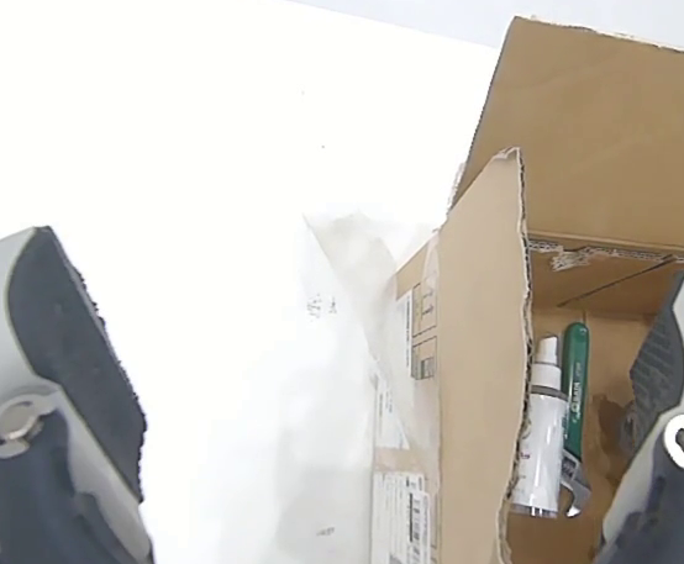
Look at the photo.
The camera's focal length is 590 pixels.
> Of the two, pixel 603,140 and pixel 229,504, which one is farther back?
pixel 229,504
> Of the two, pixel 630,282 and pixel 411,236, which one is farther back?
pixel 411,236
> Of the two, pixel 640,85 and pixel 161,119, which one is farther back?
pixel 161,119
> the depth at pixel 441,121? Roughly is fine.
537 millimetres
> How distant is pixel 229,504 from pixel 161,119? Roughly is fine.
308 millimetres
> How far from pixel 640,85 is pixel 411,236? Roughly is fine.
247 millimetres
